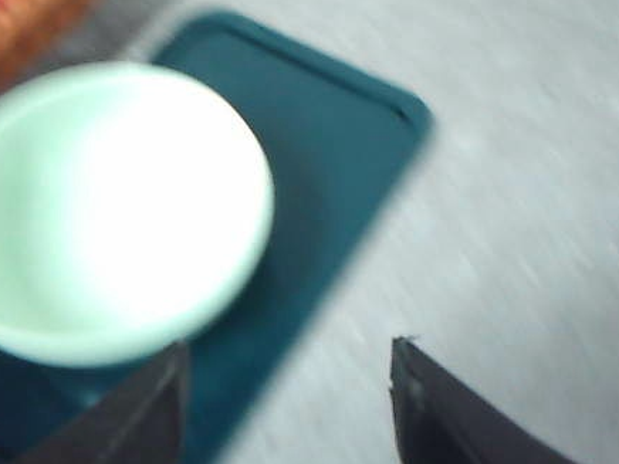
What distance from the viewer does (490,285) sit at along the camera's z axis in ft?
1.015

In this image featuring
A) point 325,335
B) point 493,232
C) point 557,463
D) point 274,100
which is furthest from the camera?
point 274,100

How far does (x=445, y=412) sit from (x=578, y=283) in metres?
0.240

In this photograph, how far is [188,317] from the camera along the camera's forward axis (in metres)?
0.239

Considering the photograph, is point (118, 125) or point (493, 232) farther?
point (493, 232)

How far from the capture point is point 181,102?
0.287m

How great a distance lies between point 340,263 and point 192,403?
0.301 ft

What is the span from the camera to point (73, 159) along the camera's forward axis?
0.300 metres

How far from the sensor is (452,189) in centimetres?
33.2

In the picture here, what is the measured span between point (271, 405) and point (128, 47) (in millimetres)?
222

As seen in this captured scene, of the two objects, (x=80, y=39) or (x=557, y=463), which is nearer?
(x=557, y=463)

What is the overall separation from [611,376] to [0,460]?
26.2 centimetres

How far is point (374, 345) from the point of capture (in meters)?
0.296

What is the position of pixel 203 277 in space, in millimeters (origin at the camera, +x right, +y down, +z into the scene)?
(-47, 20, 287)

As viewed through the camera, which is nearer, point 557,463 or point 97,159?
point 557,463

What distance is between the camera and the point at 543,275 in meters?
0.312

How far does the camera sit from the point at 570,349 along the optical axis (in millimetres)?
297

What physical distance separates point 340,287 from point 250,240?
7.2cm

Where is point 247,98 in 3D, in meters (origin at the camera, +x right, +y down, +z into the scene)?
(-0.034, -0.074, 0.351)

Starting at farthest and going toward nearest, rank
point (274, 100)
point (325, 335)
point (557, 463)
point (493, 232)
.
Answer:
point (274, 100) > point (493, 232) > point (325, 335) > point (557, 463)

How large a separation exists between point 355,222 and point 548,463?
9.21 inches

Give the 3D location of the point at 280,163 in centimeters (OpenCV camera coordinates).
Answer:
(-1.5, -3.6, 33.3)

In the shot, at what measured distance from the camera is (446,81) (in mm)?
363
